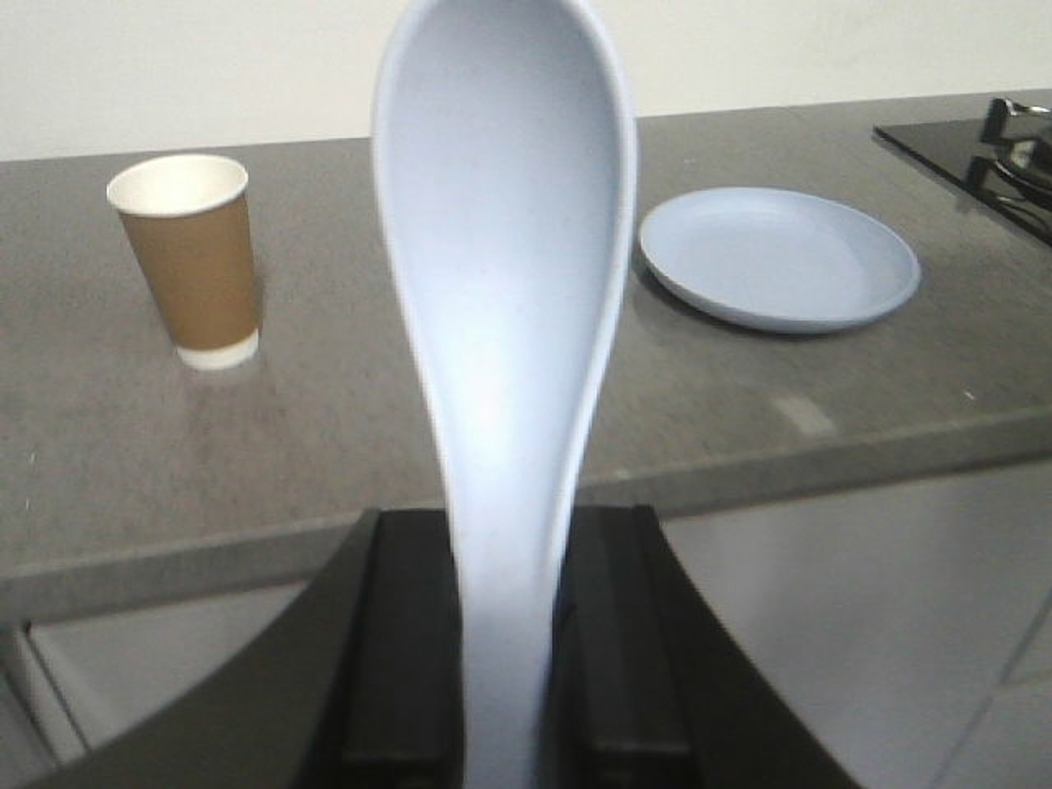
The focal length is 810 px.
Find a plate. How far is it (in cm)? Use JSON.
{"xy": [765, 258], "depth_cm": 70.8}
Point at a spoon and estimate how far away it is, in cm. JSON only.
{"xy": [505, 127], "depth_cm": 12.0}
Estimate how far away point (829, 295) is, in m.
0.670
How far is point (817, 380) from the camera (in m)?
0.589
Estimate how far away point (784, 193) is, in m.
0.770
